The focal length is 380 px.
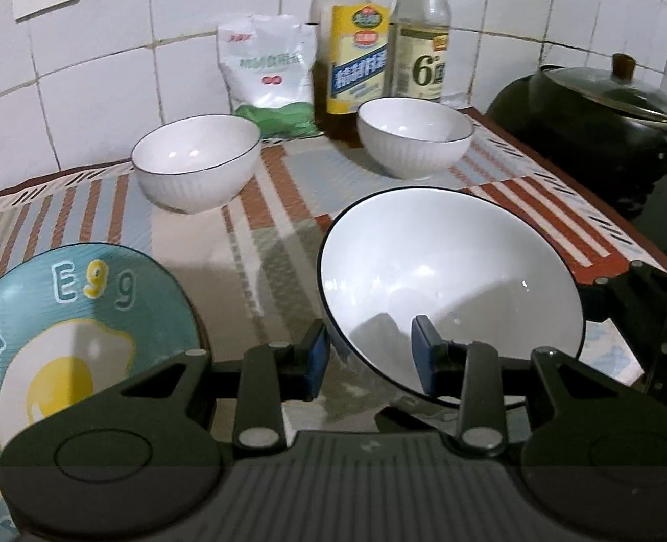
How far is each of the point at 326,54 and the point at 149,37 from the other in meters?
0.205

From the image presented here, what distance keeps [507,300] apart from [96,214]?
0.358m

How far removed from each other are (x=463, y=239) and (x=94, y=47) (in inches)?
16.63

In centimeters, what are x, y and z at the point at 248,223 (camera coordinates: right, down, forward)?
(-7.2, -3.9, 31.6)

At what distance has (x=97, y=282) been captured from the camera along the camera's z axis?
21.8 cm

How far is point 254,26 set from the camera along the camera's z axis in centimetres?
36.0

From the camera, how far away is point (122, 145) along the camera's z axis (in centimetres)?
40.2

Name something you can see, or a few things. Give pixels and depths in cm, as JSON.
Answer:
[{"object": "blue egg plate", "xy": [57, 347], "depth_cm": 19.4}, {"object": "striped mat", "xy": [271, 209], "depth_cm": 33.2}, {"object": "dark wok", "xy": [593, 127], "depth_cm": 37.4}, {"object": "white large bowl", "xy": [445, 290], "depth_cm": 20.1}, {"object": "salt bag", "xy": [265, 71], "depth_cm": 38.3}]

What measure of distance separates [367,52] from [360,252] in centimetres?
30.0

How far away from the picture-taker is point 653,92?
1.175ft

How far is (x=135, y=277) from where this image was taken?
0.214 m

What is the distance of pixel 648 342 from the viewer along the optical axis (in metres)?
0.113

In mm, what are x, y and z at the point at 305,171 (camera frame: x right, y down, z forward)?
(-30, -100, 378)

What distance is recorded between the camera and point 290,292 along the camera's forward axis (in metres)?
0.263

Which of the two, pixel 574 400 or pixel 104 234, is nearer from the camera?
pixel 574 400

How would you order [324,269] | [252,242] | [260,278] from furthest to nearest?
[252,242] > [260,278] > [324,269]

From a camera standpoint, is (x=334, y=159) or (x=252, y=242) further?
(x=334, y=159)

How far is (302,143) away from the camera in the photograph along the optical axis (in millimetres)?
424
